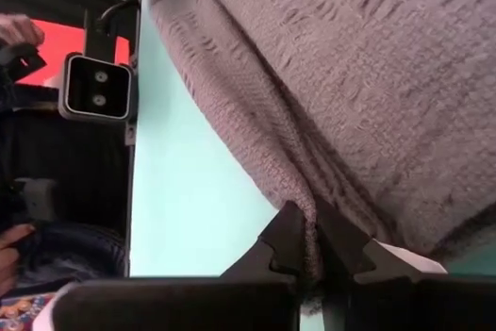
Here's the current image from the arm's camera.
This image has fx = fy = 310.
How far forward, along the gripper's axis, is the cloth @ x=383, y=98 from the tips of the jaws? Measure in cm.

approx. 1.4cm

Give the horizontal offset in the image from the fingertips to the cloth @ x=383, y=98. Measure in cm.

right by 2.9cm

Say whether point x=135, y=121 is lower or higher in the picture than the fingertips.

higher

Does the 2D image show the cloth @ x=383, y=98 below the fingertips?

no

